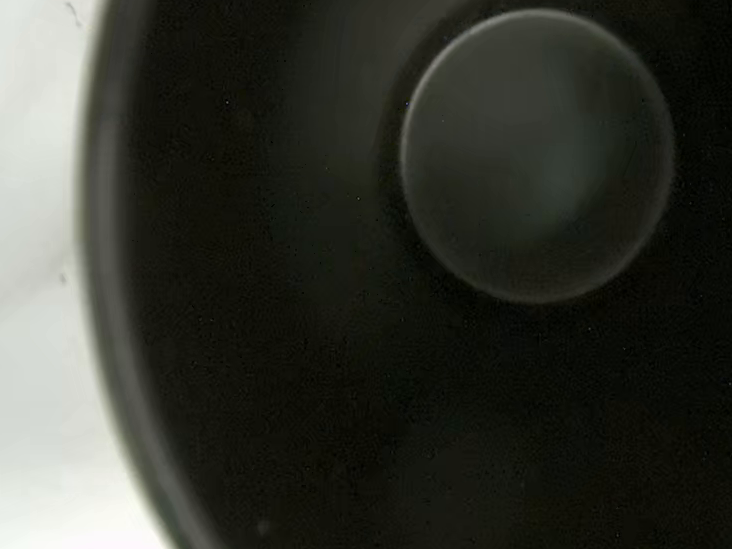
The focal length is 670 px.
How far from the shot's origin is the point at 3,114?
156mm

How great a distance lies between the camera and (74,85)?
0.501 feet

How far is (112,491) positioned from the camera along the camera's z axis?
0.172m

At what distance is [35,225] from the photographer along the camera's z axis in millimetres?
161
